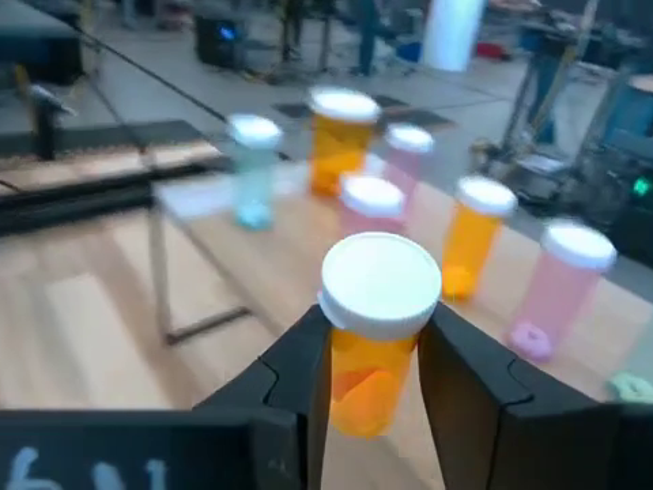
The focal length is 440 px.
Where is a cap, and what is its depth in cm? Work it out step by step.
Pixel: (483, 195)
Opposite edges: (457, 187), (514, 206)
Span in the image = √((514 - 457)² + (206 - 187)²) = 60 px
Actual span ≈ 2.9 cm
Depth = focal length · actual span / span in the image = 440 · 2.9 / 60 = 21.3 cm
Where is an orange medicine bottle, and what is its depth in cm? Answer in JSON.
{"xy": [381, 272], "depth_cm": 10.1}
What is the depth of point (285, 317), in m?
0.212
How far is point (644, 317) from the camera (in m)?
0.238
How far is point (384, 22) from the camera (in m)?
5.366
